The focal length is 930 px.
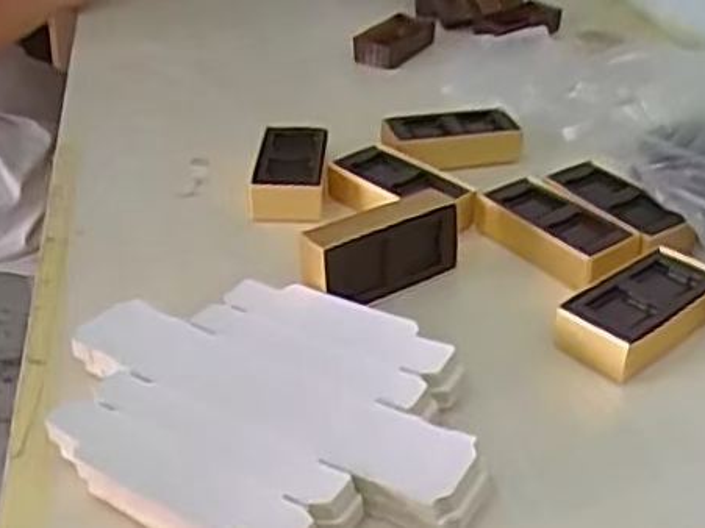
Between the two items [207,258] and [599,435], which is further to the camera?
[207,258]

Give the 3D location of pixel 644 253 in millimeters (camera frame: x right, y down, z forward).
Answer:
(208, -7, 657)

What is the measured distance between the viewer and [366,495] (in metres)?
0.47

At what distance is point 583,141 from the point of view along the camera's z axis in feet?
2.64

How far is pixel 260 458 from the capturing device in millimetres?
512

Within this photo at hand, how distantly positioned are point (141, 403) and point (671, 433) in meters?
0.30

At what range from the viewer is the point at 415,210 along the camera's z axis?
66.4 cm

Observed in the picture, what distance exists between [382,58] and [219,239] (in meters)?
0.37

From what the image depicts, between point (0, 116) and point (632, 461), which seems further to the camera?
point (0, 116)

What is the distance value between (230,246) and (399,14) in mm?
456

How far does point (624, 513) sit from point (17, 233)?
0.99 meters

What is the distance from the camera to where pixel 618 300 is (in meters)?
0.59

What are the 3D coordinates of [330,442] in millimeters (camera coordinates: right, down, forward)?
(-12, 99, 514)

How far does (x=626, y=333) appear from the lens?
0.58 m

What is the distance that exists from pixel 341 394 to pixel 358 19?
62.9 cm

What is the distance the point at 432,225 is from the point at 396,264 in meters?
0.04

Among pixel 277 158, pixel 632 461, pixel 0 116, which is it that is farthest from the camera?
pixel 0 116

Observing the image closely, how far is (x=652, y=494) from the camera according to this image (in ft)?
1.59

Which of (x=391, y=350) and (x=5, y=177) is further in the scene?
(x=5, y=177)

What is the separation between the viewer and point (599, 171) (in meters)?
0.77

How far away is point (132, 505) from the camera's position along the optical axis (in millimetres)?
477

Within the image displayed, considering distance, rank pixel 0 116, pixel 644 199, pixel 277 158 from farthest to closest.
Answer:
pixel 0 116 → pixel 277 158 → pixel 644 199

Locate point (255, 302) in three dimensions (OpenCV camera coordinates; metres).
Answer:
(-0.062, 0.025, 0.604)
